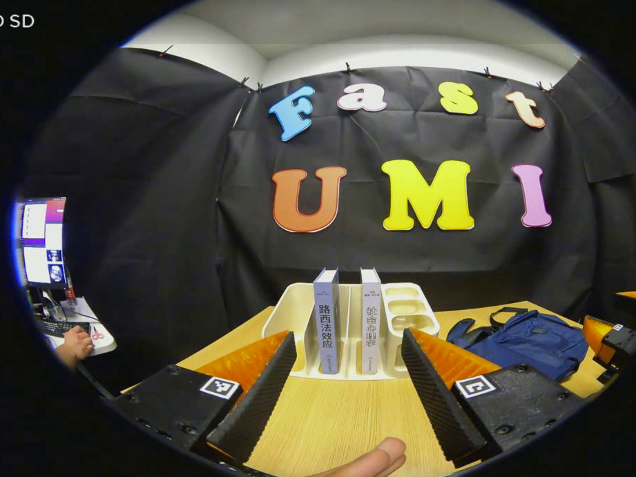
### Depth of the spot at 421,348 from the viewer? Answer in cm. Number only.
10.2

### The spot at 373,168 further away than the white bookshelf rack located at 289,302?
Yep.

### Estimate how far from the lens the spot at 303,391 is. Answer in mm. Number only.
307

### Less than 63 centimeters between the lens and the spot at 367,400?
Yep.

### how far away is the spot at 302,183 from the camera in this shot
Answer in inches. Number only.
33.1

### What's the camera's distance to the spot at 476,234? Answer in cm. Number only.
61.7

